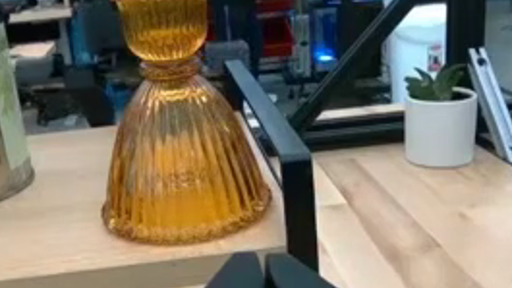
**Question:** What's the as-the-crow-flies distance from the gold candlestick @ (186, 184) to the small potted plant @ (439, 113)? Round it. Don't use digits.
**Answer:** twenty inches

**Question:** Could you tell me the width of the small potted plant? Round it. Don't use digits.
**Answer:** three inches

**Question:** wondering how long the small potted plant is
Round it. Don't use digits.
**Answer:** four inches

